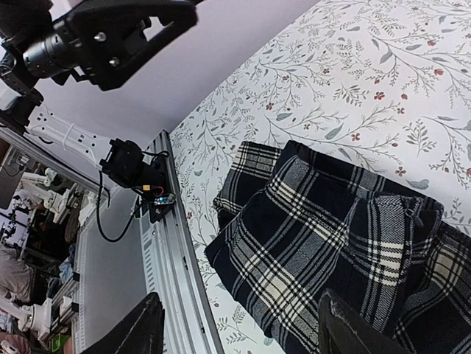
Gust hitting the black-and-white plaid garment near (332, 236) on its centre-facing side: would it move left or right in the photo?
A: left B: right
B
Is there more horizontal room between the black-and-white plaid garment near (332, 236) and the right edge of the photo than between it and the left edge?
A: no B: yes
A
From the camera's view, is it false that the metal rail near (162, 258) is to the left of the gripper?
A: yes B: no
B
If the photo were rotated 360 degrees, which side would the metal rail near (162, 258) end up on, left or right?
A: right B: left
B
